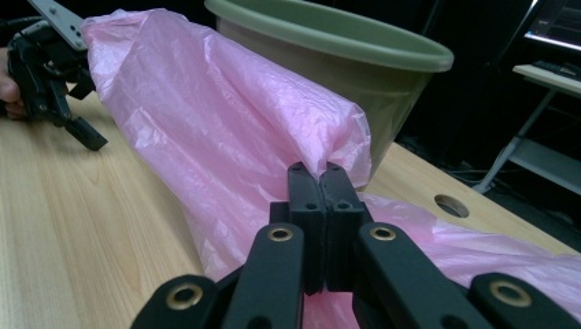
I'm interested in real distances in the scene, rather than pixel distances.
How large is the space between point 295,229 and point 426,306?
3.2 centimetres

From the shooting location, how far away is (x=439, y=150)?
173.8cm

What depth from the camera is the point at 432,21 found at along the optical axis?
183.6 cm

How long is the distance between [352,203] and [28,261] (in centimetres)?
27.2

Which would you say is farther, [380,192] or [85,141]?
[380,192]

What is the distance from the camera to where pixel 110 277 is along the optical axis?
23.2 cm

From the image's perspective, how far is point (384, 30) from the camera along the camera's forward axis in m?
0.337

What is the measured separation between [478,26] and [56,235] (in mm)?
1957

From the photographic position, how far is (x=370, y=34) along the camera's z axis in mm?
346

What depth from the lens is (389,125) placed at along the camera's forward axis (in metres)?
0.241

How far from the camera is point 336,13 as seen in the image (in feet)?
1.158

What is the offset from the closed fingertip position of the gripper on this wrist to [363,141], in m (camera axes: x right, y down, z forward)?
(0.022, -0.018, 0.013)

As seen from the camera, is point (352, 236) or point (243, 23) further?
point (243, 23)

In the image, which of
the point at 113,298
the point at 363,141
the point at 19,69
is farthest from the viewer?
the point at 19,69

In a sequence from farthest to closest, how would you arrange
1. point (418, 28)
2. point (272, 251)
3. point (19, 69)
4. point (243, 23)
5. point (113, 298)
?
point (418, 28), point (19, 69), point (113, 298), point (243, 23), point (272, 251)

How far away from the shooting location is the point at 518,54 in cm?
146.5

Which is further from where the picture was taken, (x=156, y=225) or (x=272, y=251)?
(x=156, y=225)

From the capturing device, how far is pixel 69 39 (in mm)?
304

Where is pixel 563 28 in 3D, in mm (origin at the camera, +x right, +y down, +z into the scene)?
(1294, -648, 1397)

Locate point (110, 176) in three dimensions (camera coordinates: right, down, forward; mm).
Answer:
(-197, 12, 326)

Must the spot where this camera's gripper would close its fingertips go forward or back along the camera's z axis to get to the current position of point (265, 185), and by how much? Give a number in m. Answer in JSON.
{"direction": "forward", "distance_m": 0.025}

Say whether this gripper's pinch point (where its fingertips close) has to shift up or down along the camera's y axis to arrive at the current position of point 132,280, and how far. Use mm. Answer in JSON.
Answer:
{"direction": "down", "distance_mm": 83}

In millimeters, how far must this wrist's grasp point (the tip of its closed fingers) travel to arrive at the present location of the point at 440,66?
159

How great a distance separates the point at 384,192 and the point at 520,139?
5.406 feet

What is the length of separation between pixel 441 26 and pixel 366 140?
6.948 ft

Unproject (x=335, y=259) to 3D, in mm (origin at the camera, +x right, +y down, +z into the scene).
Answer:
(13, 26, 81)

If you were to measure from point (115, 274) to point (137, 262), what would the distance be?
0.71 inches
